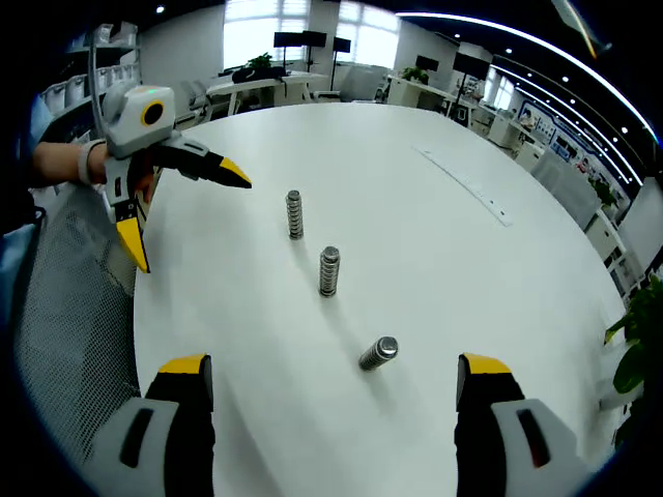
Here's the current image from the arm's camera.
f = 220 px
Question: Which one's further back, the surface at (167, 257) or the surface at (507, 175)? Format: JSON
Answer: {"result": "surface at (507, 175)"}

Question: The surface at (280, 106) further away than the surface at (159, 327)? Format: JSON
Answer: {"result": true}

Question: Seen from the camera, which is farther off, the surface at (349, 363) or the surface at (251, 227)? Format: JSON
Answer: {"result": "surface at (251, 227)"}

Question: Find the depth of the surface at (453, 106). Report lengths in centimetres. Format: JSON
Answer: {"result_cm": 256.3}

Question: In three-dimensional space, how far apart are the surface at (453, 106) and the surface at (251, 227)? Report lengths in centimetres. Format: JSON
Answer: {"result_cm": 391.0}

